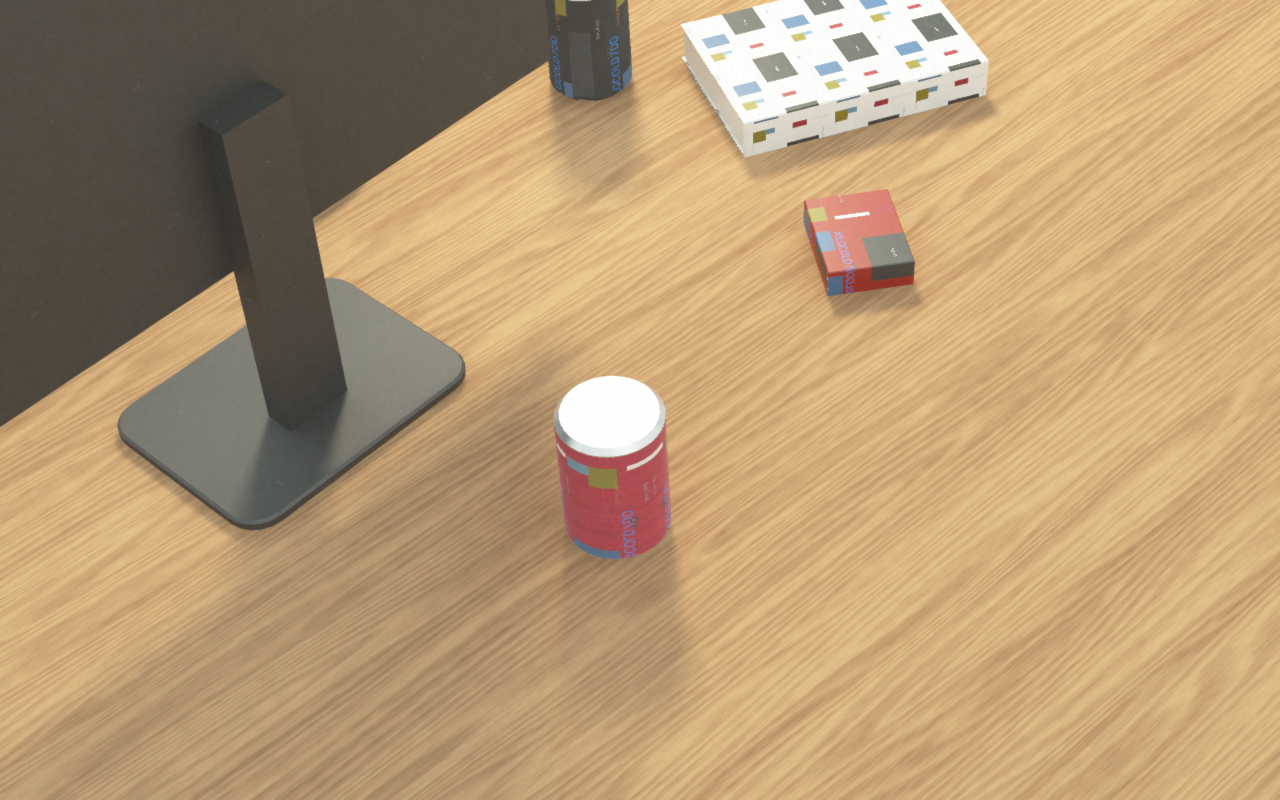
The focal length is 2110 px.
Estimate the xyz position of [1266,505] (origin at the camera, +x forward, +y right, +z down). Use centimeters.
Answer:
(144.9, 43.0, 7.2)

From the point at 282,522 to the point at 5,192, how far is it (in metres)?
0.329

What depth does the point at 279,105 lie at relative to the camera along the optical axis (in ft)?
4.474

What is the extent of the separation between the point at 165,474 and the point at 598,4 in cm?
53.3

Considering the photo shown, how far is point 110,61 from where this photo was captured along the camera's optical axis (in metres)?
1.275

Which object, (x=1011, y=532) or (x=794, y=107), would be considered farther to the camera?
(x=794, y=107)

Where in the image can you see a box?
[858, 242]

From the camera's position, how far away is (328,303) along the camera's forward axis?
1.493m

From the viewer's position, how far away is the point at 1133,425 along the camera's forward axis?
4.947 feet

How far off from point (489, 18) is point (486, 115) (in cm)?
27.9

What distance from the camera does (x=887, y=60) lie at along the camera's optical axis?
177.0 cm

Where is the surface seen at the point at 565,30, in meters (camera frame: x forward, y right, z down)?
(1.753, -0.062, -0.307)

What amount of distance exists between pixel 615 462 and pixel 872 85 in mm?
526

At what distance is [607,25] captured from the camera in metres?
1.751

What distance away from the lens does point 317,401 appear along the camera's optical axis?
1.535 meters

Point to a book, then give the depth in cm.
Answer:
(829, 66), 176.7 cm

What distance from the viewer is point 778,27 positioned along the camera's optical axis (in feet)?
5.938

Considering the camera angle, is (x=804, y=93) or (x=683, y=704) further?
(x=804, y=93)

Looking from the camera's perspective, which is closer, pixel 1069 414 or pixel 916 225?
pixel 1069 414
